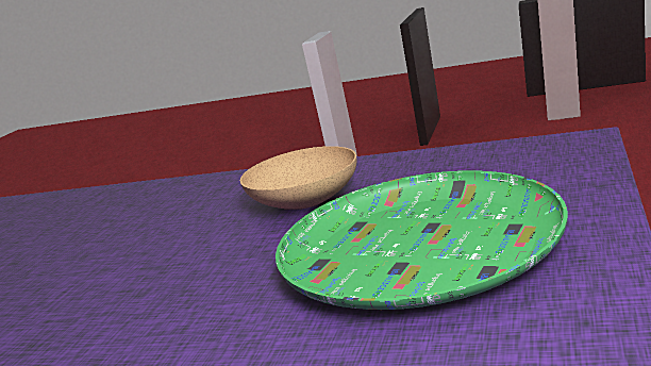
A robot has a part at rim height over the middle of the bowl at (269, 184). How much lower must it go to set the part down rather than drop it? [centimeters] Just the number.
3.8
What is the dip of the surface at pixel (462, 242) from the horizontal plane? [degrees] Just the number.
0
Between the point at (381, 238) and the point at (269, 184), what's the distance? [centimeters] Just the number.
22.1
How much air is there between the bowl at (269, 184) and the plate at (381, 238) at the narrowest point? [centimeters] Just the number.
2.2
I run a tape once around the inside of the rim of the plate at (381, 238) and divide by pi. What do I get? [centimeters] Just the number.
25.2
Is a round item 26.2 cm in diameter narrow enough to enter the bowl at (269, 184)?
no
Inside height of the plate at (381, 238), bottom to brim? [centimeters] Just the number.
2.0
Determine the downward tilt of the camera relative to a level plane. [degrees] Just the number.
19
